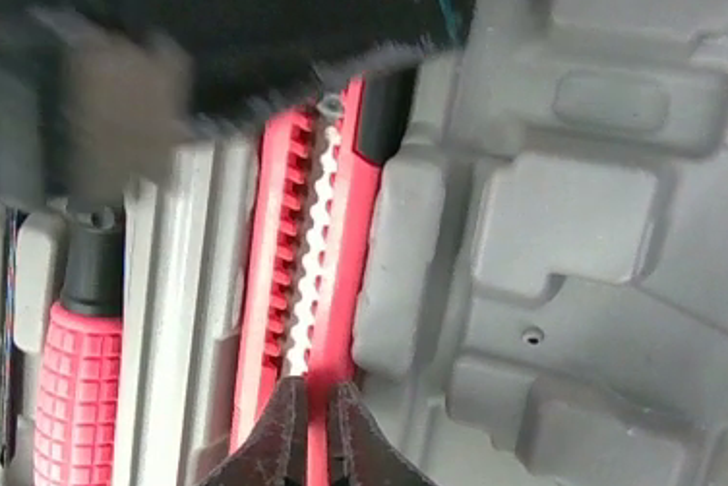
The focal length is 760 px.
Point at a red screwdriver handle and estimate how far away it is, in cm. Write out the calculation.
Location: (70, 413)
Opposite edges: (39, 368), (119, 374)
Apparent size = sqrt((119 - 39)**2 + (374 - 368)**2) = 80 px
Actual size ~ 1.8 cm
Depth = focal length * actual size / apparent size = 760 * 1.8 / 80 = 17.1 cm
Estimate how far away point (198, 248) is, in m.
0.149
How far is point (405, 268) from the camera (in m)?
0.142
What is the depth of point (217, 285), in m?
0.150
